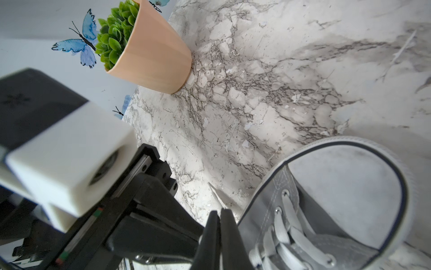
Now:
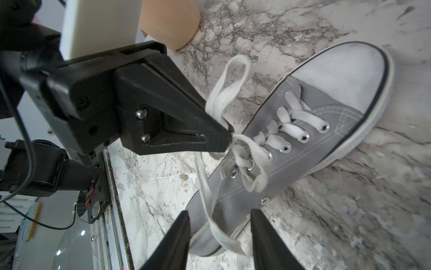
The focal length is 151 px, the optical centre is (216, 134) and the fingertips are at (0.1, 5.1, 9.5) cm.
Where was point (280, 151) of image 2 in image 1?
out of view
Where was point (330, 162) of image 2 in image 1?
out of view
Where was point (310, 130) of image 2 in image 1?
[312, 263]
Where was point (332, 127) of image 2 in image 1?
[339, 262]
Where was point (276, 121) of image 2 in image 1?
[273, 237]
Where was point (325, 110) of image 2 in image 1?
[329, 241]
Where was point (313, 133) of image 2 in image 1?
[316, 266]
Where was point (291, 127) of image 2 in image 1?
[289, 256]
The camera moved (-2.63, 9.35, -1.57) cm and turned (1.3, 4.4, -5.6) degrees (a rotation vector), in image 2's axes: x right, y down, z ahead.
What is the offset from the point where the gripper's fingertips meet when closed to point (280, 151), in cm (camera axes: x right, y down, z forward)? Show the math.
Same point in image 1: out of view, so can't triangulate
Estimated depth ≈ 12.5 cm
Right of the camera = (x - centre x) × depth / focal length = (280 - 216) × 12.5 / 151 = 5.3 cm
Down from the camera = (y - centre y) × depth / focal length = (151 - 134) × 12.5 / 151 = 1.4 cm
From the fingertips = (right, down, depth) - fingertips = (5.3, 1.4, 12.5) - (0.1, 5.1, 9.5) = (5.2, -3.7, 3.0) cm
Would closing now pinch that exact spot? no
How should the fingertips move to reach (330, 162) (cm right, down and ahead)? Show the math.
Same point in image 1: out of view, so can't triangulate
Estimated depth ≈ 13.2 cm
Right of the camera ≈ 10.0 cm
Down from the camera ≈ 2.3 cm
From the fingertips = (right, down, depth) - fingertips = (10.0, 2.3, 13.2) - (0.1, 5.1, 9.5) = (9.9, -2.8, 3.7) cm
Would closing now pinch that exact spot? no
